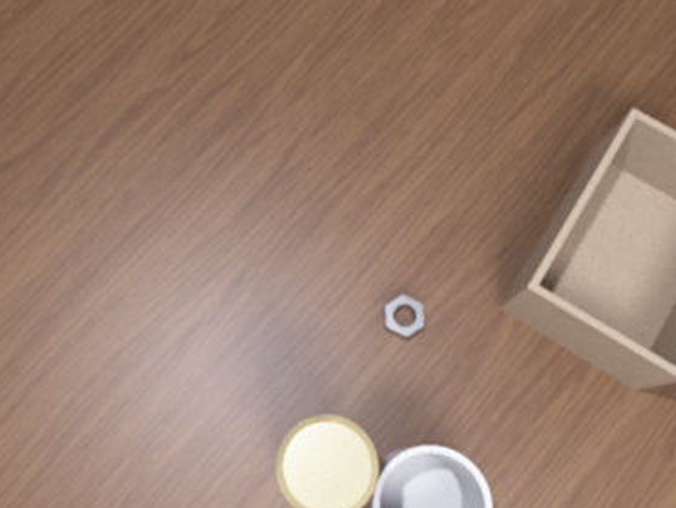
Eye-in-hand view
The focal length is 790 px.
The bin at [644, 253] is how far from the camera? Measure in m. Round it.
The camera is 0.58 m from the bin at [644, 253].
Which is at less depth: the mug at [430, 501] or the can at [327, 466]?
The can is closest.
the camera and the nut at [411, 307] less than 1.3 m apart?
Yes
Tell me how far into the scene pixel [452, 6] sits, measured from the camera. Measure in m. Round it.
Roughly 0.63 m from the viewpoint.
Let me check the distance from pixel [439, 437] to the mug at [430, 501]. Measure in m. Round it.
About 0.04 m.
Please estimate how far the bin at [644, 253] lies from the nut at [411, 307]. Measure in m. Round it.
Roughly 0.17 m.
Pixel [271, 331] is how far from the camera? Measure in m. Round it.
I'd say 0.56 m.
